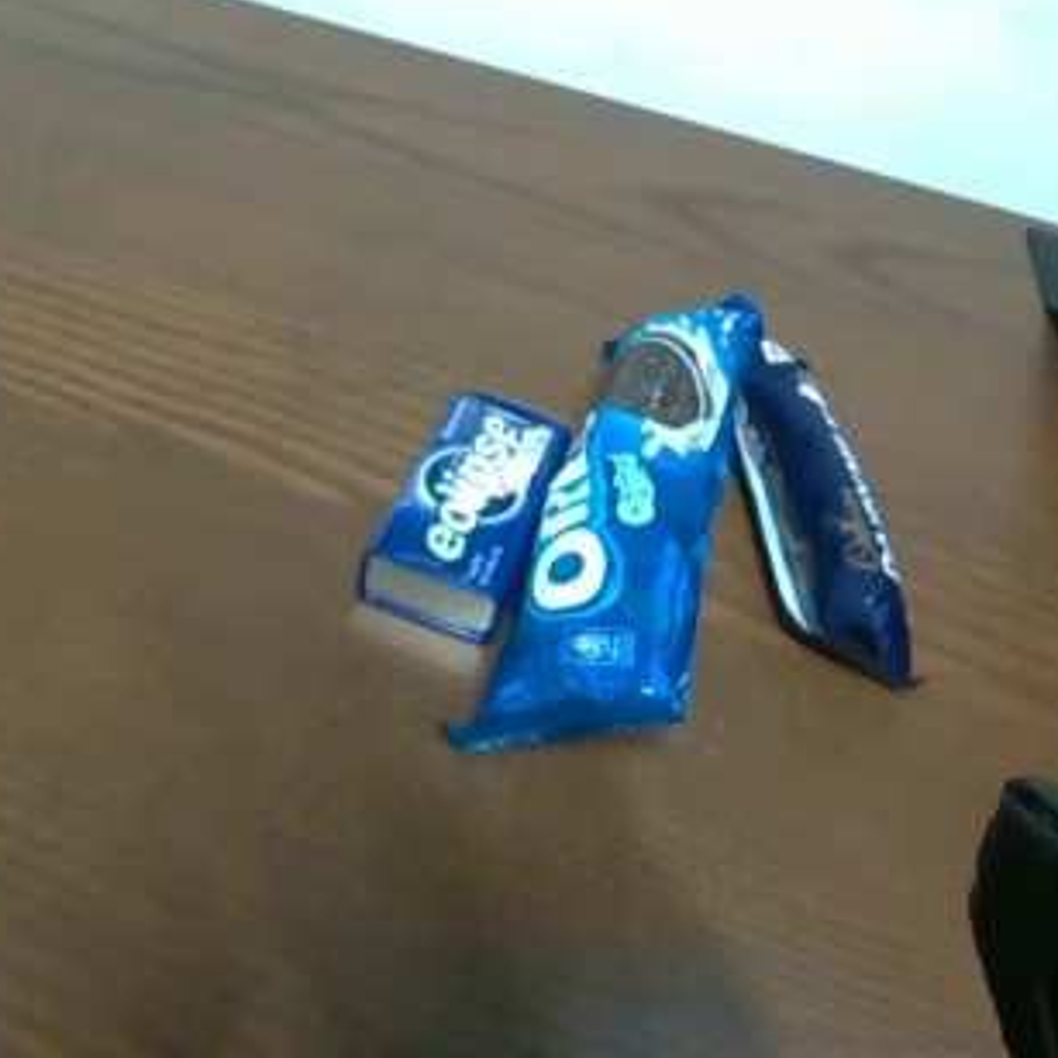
[INFO] camera range to the blue Oreo packet @ (597, 649): 10 inches
